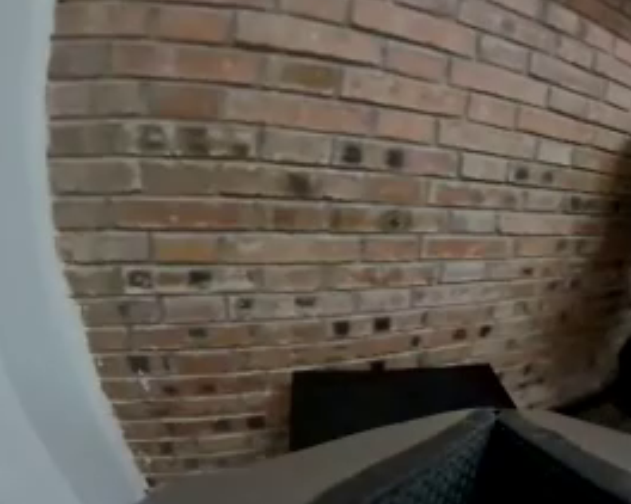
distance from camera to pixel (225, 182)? Depth: 63.7 centimeters.
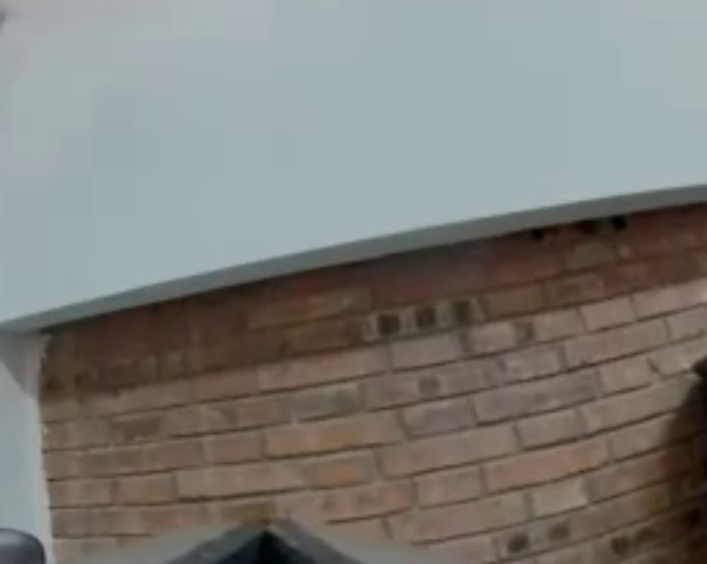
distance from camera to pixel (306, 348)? Depth: 73.9 centimeters.
